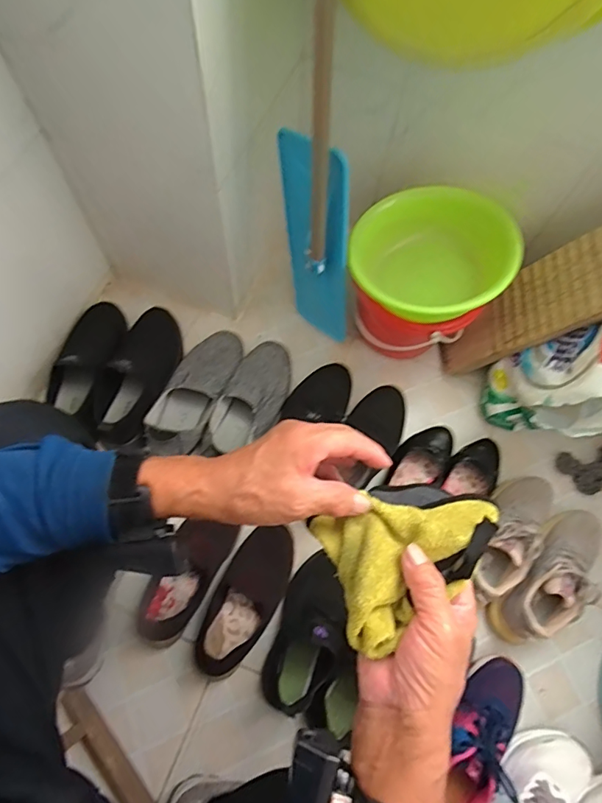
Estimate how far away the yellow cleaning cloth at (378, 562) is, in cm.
37.1
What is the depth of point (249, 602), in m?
0.70
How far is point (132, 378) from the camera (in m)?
0.77
